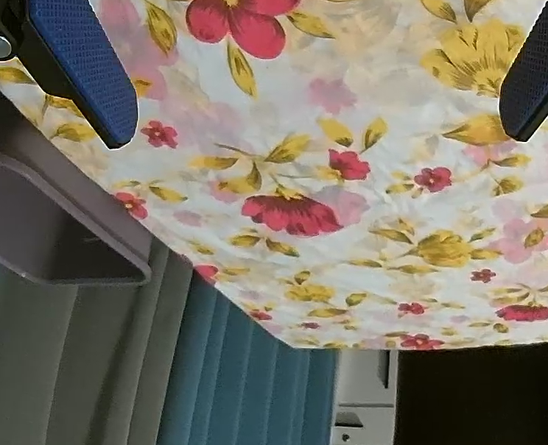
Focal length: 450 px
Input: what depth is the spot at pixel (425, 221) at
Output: ~37 centimeters
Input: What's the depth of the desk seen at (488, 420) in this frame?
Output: ~136 centimeters
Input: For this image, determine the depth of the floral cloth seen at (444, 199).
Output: ~34 centimeters
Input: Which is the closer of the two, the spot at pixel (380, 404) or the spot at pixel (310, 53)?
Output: the spot at pixel (310, 53)
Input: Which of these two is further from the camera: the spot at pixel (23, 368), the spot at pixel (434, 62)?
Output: the spot at pixel (23, 368)
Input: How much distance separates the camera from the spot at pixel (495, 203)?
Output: ~33 centimeters
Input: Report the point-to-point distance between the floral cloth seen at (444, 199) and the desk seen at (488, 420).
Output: ~139 centimeters
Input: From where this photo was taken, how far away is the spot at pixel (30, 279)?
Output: ~54 centimeters
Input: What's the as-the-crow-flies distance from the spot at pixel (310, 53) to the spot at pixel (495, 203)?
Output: ~20 centimeters
